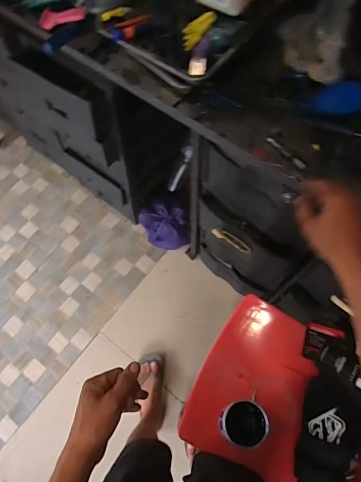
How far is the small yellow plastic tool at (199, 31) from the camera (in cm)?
67.1
